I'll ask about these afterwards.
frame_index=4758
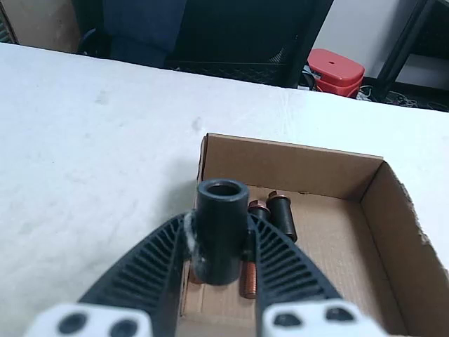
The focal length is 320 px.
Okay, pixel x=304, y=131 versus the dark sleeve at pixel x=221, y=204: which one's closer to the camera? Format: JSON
{"answer": "dark sleeve at pixel x=221, y=204"}
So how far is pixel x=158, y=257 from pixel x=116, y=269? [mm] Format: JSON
{"answer_mm": 14}
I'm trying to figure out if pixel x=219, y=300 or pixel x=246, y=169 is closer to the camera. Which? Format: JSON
{"answer": "pixel x=219, y=300"}
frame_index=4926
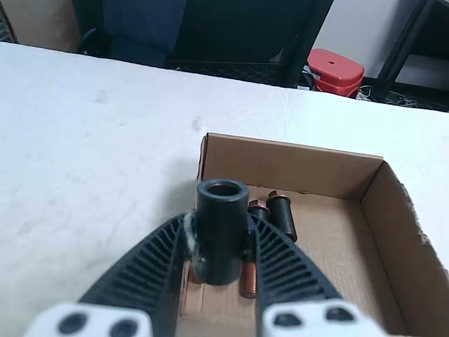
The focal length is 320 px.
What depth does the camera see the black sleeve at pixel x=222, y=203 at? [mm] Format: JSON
{"answer_mm": 112}
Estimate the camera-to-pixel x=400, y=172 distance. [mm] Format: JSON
{"answer_mm": 348}
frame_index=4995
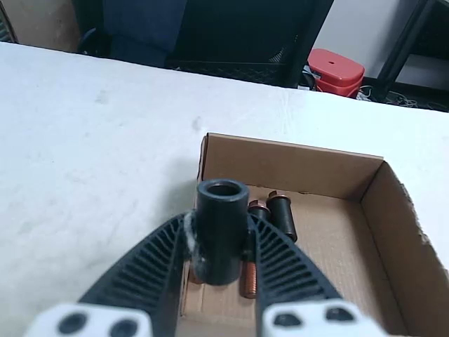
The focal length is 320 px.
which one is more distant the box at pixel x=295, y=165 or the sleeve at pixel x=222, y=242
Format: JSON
{"answer": "box"}
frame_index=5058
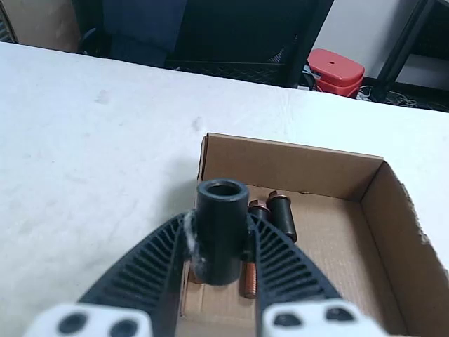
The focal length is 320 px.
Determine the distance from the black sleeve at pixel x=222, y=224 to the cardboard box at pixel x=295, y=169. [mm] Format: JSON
{"answer_mm": 178}
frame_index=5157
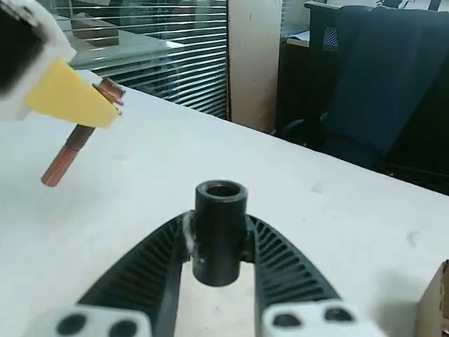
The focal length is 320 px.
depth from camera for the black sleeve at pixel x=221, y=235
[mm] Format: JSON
{"answer_mm": 117}
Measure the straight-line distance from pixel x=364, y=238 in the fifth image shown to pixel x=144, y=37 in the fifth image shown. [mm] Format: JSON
{"answer_mm": 831}
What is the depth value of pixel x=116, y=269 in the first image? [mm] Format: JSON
{"answer_mm": 96}
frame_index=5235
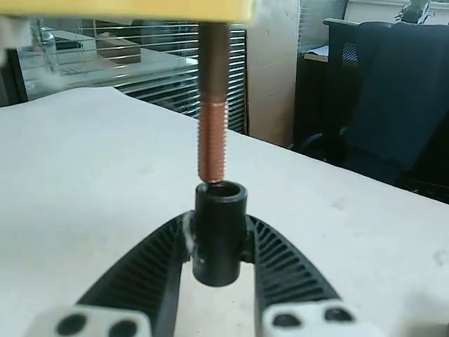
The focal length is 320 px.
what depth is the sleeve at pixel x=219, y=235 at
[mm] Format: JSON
{"answer_mm": 117}
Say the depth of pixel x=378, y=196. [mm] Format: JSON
{"answer_mm": 421}
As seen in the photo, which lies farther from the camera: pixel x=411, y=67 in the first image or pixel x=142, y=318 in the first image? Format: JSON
{"answer": "pixel x=411, y=67 in the first image"}
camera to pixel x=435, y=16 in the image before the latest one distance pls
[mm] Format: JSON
{"answer_mm": 405}
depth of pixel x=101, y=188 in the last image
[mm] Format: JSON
{"answer_mm": 381}
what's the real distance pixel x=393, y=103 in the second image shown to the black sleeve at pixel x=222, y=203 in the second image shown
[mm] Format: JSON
{"answer_mm": 2423}
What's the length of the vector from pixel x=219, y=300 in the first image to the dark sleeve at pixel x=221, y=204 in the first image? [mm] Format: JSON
{"answer_mm": 122}
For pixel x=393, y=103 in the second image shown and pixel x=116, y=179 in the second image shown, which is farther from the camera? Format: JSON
{"answer": "pixel x=393, y=103 in the second image shown"}
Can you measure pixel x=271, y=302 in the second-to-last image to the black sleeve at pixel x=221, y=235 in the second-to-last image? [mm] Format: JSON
{"answer_mm": 38}
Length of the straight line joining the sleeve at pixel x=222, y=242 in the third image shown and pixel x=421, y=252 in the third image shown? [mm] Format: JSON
{"answer_mm": 171}
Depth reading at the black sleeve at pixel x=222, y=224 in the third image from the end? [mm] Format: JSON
{"answer_mm": 114}
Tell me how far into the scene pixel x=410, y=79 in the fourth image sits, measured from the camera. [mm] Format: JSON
{"answer_mm": 2206}
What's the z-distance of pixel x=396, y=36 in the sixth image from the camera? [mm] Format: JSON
{"answer_mm": 443}
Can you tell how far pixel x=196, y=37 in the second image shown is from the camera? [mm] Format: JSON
{"answer_mm": 608}
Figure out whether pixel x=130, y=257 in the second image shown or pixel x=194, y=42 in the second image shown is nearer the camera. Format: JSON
{"answer": "pixel x=130, y=257 in the second image shown"}
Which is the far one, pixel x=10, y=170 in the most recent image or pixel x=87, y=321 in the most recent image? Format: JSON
{"answer": "pixel x=10, y=170 in the most recent image"}
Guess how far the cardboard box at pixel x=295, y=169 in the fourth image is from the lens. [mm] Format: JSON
{"answer_mm": 281}
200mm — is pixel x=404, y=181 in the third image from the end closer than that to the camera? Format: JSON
{"answer": false}
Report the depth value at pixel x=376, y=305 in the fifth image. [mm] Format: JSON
{"answer_mm": 260}
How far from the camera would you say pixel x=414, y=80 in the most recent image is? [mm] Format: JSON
{"answer_mm": 435}
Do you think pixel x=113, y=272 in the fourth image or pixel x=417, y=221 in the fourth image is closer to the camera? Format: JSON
{"answer": "pixel x=113, y=272 in the fourth image"}
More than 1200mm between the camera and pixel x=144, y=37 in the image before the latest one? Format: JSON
{"answer": false}
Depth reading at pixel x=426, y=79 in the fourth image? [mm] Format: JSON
{"answer_mm": 2196}
